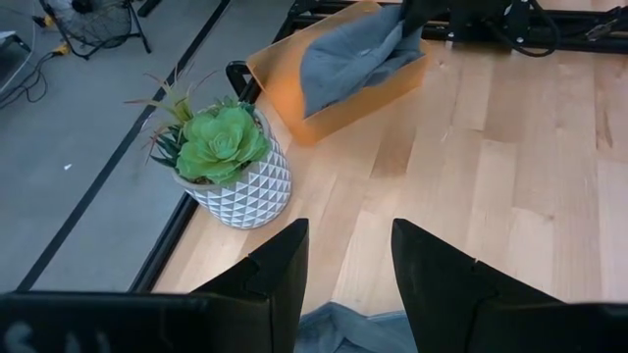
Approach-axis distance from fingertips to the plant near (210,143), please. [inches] ~9.5 inches
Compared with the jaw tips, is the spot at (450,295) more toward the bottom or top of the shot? bottom
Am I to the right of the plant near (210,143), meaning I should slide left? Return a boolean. true
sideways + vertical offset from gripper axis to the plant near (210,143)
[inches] 5.0 inches left, 1.0 inches down
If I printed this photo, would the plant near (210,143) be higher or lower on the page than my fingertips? higher
